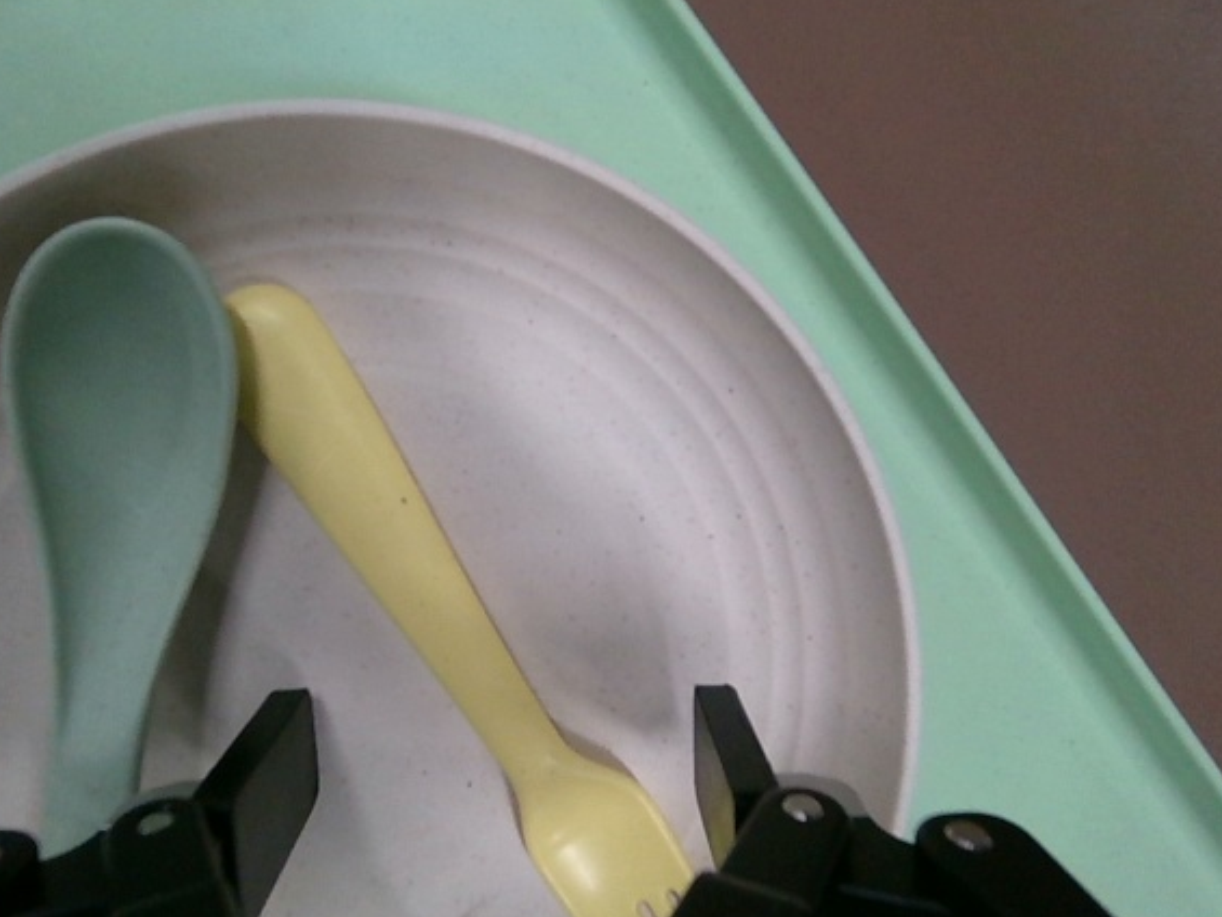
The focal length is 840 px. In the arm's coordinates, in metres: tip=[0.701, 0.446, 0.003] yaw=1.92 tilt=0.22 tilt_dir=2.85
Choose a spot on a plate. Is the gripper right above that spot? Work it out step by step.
Plate: at (639, 457)
Spot straight below the gripper: (506, 731)
Error right in the image ≈ 0.026 m
Error up in the image ≈ 0.054 m
Image right, in the arm's axes = (cos(yaw), sin(yaw)) = (cos(1.92), sin(1.92)) = (-0.342, 0.940)
Image up, in the arm's axes = (-sin(yaw), cos(yaw)) = (-0.940, -0.342)
Move = error right × image right + error up × image up = 0.026 × (-0.342, 0.940) + 0.054 × (-0.940, -0.342) = (-0.060, 0.006) m
Target = tip + move = (0.701, 0.446) + (-0.060, 0.006) = (0.641, 0.452) m
Length of the move = √((-0.060)² + 0.006²) = 0.060 m
Lined up (within 0.02 m)? 0.060 ≥ 0.02, so no
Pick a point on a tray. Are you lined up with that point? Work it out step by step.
Tray: at (29, 33)
Spot straight below the gripper: (506, 731)
Error right in the image ≈ -0.089 m
Error up in the image ≈ 0.133 m
Image right, in the arm's axes = (cos(yaw), sin(yaw)) = (cos(1.92), sin(1.92)) = (-0.342, 0.940)
Image up, in the arm's axes = (-sin(yaw), cos(yaw)) = (-0.940, -0.342)
Move = error right × image right + error up × image up = -0.089 × (-0.342, 0.940) + 0.133 × (-0.940, -0.342) = (-0.095, -0.129) m
Target = tip + move = (0.701, 0.446) + (-0.095, -0.129) = (0.606, 0.317) m
Length of the move = √((-0.095)² + (-0.129)²) = 0.160 m
Lined up (within 0.02 m)? 0.160 ≥ 0.02, so no
